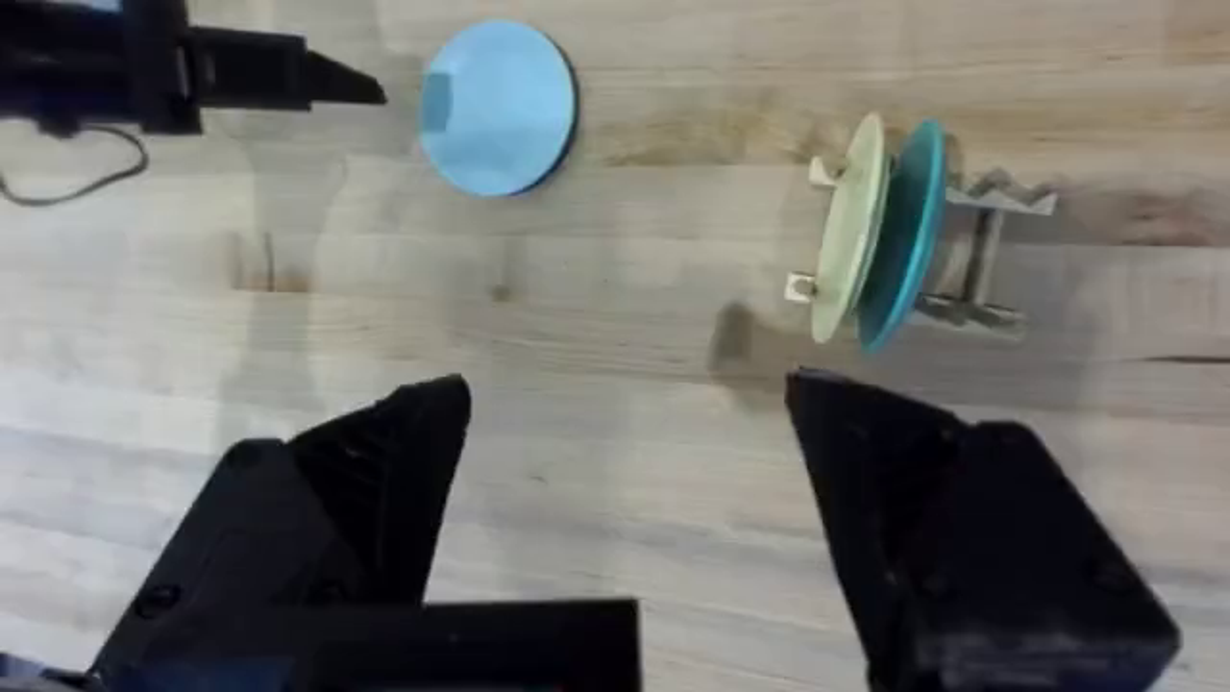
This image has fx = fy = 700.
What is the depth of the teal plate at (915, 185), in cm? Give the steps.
Actual span ≈ 10.1 cm
Edges: (877, 349), (936, 124)
Apparent span = √((936 − 877)² + (349 − 124)²) = 233 px
Depth = focal length × actual span / apparent span = 700 × 10.1 / 233 = 30.3 cm
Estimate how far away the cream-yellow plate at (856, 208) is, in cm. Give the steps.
Actual span ≈ 10.4 cm
Edges: (826, 341), (878, 116)
Apparent span = √((878 − 826)² + (341 − 116)²) = 231 px
Depth = focal length × actual span / apparent span = 700 × 10.4 / 231 = 31.5 cm
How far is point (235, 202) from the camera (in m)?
0.552
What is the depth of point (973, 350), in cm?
39.4
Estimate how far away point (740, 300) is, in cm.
43.3
